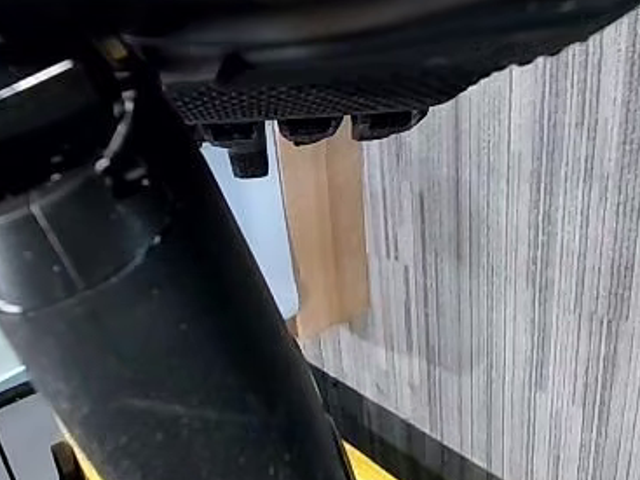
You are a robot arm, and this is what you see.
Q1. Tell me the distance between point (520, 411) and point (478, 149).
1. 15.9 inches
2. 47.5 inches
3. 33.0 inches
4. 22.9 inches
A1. 1.

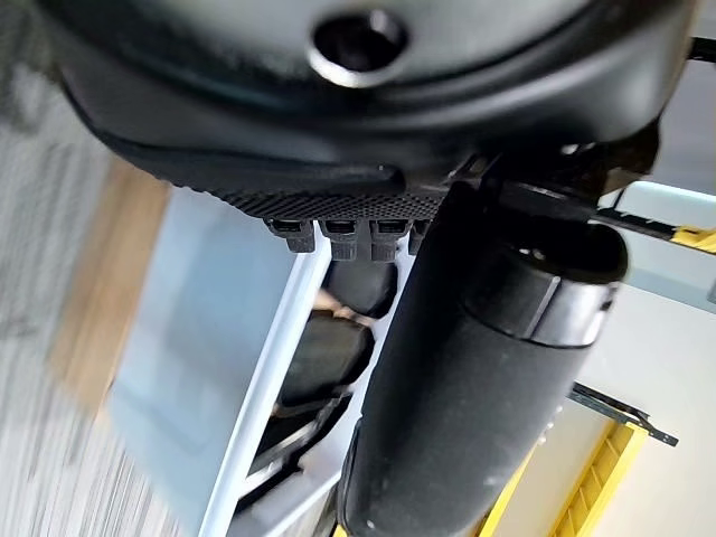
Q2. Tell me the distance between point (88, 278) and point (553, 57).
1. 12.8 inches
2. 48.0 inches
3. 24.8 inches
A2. 3.

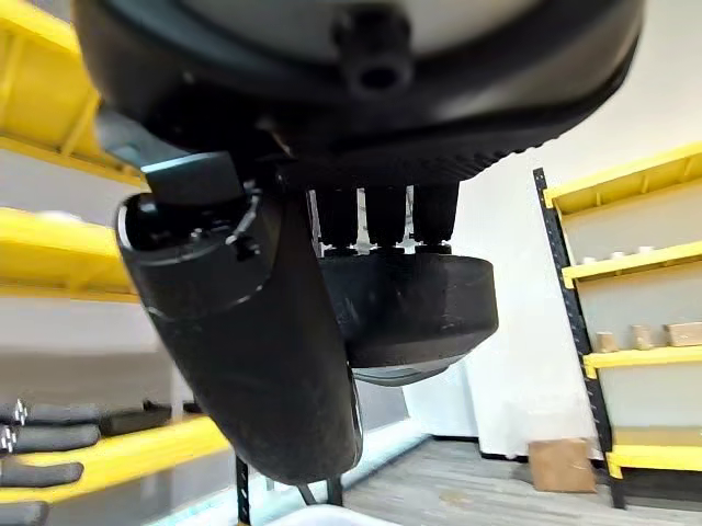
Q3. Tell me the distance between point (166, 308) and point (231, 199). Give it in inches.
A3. 1.0 inches

